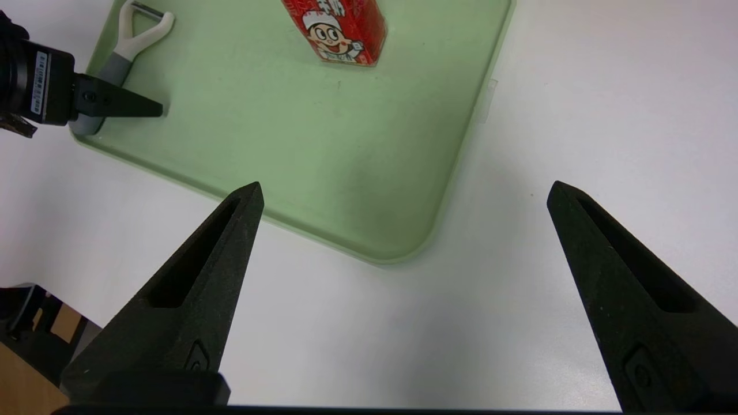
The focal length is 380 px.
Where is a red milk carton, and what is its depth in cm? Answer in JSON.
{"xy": [342, 26], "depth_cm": 24.4}
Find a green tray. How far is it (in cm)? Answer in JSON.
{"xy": [344, 133], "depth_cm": 28.0}
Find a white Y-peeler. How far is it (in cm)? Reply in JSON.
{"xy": [131, 44], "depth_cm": 35.6}
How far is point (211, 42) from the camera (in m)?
0.342
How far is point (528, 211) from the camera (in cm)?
23.0
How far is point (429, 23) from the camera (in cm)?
27.3
